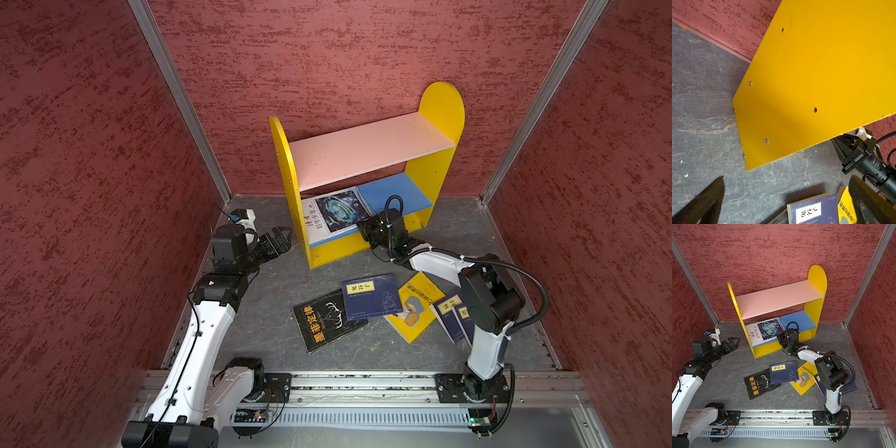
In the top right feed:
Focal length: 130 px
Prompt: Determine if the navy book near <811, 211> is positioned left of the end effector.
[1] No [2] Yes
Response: 1

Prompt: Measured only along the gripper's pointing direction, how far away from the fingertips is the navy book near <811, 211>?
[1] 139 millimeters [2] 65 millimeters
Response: 1

